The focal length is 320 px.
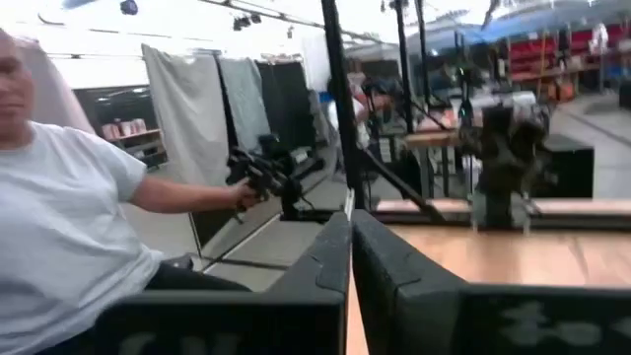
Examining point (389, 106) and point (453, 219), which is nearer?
point (453, 219)

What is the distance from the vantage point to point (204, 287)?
0.851 meters

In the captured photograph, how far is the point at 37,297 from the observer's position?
65.0 centimetres

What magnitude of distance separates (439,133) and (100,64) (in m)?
3.492

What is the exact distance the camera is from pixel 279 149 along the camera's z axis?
3.359 ft

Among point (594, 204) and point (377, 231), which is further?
point (594, 204)

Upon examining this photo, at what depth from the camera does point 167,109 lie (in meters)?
2.299

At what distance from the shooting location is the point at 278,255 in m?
2.487

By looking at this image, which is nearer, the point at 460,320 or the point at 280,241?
the point at 460,320

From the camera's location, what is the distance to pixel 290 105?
13.283 feet

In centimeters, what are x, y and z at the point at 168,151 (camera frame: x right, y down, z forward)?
(-107.7, -19.9, 234.6)

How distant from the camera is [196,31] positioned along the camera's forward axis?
375.9 centimetres

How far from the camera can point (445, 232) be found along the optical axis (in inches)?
32.10

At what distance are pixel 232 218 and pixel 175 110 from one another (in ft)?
4.381

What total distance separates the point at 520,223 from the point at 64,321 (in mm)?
1049

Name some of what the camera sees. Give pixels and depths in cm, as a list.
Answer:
- white shirt (69, 227): 71.3 cm

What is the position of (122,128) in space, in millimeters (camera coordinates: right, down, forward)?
(-2136, -554, 3539)

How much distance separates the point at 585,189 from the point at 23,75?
2.682 metres
